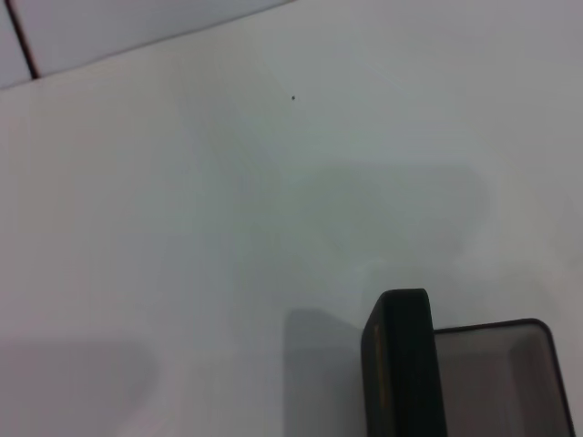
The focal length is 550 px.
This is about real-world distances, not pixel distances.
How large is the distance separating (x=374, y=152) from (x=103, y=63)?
165mm

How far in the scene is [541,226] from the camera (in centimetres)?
31.5

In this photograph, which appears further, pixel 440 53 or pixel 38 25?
pixel 440 53

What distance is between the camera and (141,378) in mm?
247

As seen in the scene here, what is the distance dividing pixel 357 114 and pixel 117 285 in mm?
170

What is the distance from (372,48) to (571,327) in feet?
0.664

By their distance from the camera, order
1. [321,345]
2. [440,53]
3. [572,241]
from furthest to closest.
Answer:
[440,53] > [572,241] > [321,345]

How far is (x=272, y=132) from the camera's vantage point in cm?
31.8

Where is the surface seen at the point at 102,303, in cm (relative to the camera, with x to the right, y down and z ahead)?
(-8.5, 3.8, 26.0)

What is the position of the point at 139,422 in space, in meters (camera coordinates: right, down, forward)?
(-0.062, 0.086, 0.238)

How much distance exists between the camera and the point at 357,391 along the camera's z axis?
257 millimetres

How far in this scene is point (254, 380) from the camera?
0.253 m

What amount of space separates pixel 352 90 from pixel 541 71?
0.441ft

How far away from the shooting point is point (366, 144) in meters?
0.324

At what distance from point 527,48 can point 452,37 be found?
54mm

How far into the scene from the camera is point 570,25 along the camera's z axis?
0.398 metres

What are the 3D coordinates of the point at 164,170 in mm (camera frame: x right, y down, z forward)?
(-65, -27, 297)

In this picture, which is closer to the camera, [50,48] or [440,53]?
[50,48]

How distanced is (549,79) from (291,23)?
0.572 ft

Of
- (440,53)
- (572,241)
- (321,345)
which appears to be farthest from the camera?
(440,53)

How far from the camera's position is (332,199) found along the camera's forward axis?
0.995 ft

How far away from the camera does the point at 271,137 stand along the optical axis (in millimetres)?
317

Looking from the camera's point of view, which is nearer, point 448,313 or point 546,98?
point 448,313
